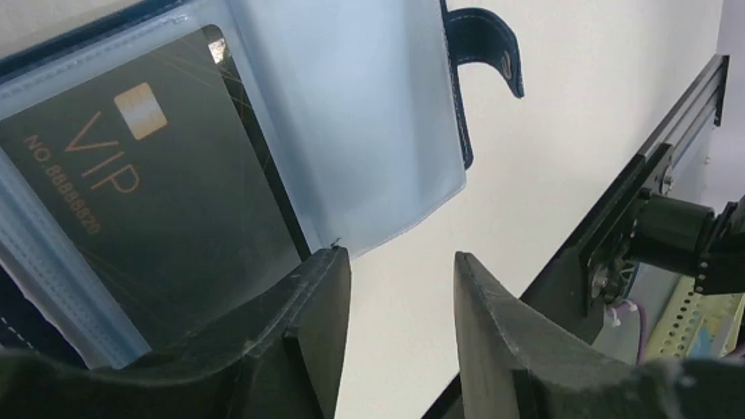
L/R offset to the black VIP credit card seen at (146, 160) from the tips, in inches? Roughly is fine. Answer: 2 inches left
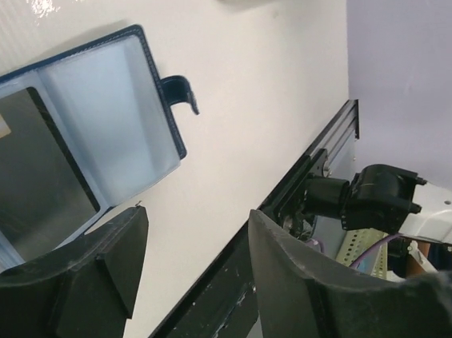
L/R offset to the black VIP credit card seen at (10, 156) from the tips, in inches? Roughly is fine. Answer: 4 inches left
